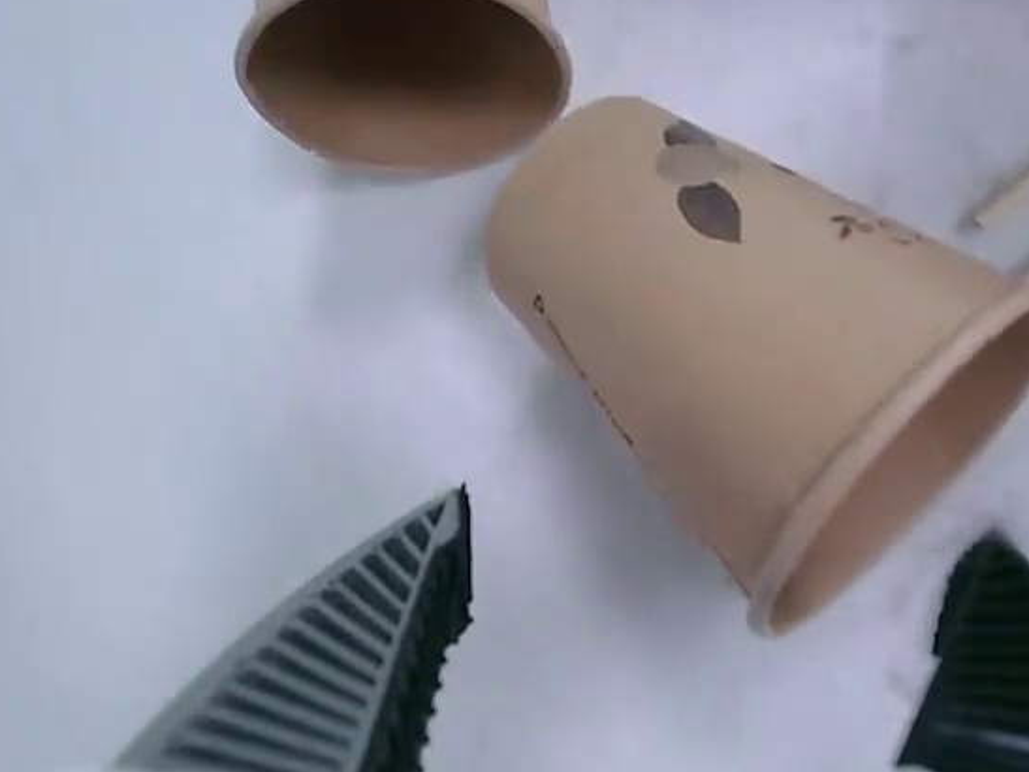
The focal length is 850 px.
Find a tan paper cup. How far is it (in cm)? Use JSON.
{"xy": [401, 46], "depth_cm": 21.4}
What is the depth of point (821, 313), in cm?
11.2
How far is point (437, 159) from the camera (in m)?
0.211
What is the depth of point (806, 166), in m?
0.186
